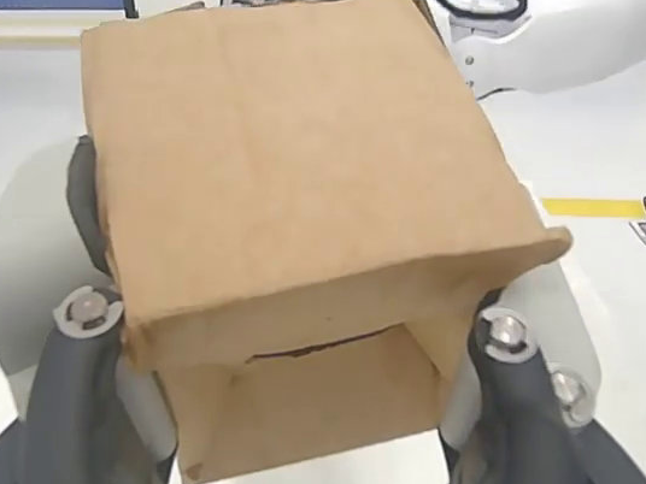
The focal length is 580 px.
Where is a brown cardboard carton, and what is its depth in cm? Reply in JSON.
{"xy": [310, 200], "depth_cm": 9.1}
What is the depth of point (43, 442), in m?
0.071
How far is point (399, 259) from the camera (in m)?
0.085
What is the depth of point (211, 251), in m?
0.086
